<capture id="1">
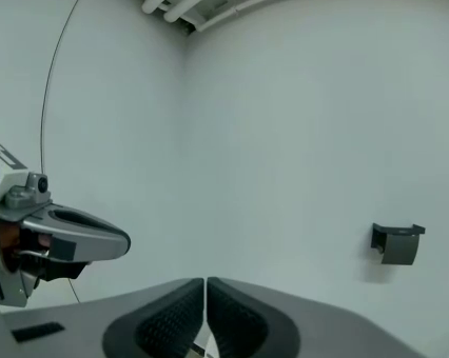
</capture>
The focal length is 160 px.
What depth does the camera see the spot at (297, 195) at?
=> 67.3 centimeters
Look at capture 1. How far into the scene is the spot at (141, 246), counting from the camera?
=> 75.4 centimeters
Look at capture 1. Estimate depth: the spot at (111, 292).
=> 55.3 centimeters
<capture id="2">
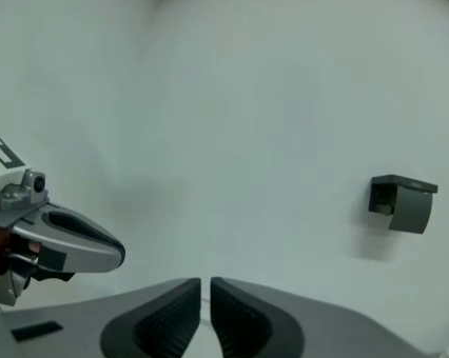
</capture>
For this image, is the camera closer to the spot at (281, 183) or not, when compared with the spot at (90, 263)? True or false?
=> False
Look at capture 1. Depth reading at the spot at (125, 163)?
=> 73.0 centimeters
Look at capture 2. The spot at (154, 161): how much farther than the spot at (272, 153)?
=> 15.0 centimeters
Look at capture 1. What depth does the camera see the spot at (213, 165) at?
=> 92.0 centimeters
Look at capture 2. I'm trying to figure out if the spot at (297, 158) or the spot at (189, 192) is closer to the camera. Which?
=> The spot at (297, 158)
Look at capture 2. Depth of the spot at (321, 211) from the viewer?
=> 43.6 centimeters
